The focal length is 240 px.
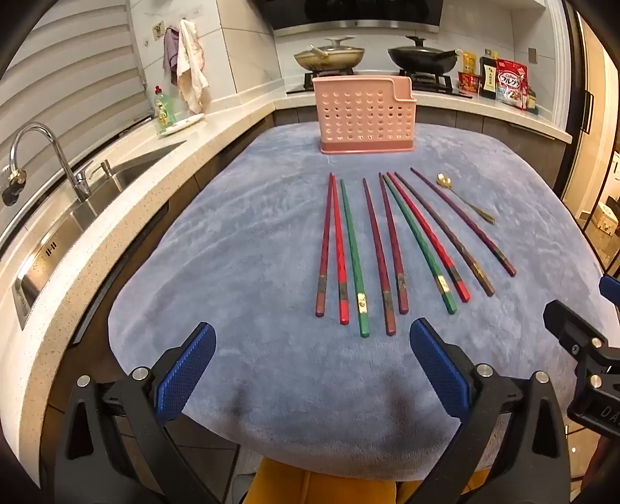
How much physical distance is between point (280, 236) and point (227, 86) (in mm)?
815

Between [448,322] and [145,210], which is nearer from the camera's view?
[448,322]

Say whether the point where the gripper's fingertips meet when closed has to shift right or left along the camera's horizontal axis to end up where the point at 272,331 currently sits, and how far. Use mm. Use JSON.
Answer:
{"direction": "left", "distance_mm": 32}

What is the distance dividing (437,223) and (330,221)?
0.13m

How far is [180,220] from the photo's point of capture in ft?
1.09

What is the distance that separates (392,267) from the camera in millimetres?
223

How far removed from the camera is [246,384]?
6.34 inches

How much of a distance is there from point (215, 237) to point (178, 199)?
18.6 centimetres

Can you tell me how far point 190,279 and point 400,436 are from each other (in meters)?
0.25

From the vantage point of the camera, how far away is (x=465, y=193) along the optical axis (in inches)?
11.61

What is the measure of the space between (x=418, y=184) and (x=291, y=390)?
1.033 ft

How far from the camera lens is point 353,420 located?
0.13 m

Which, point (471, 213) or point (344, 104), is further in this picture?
point (344, 104)

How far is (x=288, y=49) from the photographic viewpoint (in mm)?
988

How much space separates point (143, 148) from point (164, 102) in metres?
0.27

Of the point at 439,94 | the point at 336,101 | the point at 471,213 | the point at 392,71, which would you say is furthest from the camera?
the point at 392,71

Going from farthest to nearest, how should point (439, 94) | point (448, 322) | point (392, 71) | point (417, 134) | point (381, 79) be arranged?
1. point (392, 71)
2. point (439, 94)
3. point (417, 134)
4. point (381, 79)
5. point (448, 322)

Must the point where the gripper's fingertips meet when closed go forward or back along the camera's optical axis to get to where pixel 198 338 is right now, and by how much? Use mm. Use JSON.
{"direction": "back", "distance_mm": 37}

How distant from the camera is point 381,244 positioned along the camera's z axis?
245mm

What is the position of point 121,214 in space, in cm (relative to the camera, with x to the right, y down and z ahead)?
(-28.8, -5.7, 27.6)

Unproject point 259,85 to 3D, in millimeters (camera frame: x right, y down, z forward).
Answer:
(-238, -762, 885)

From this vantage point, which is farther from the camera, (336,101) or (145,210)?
(336,101)

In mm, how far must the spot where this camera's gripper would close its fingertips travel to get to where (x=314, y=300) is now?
79

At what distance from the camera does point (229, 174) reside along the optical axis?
419mm

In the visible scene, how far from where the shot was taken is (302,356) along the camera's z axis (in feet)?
0.57

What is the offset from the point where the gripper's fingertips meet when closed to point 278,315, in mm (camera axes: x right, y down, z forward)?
(-28, 21, 73)

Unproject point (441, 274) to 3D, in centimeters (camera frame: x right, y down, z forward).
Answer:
(12.4, 2.2, 20.2)
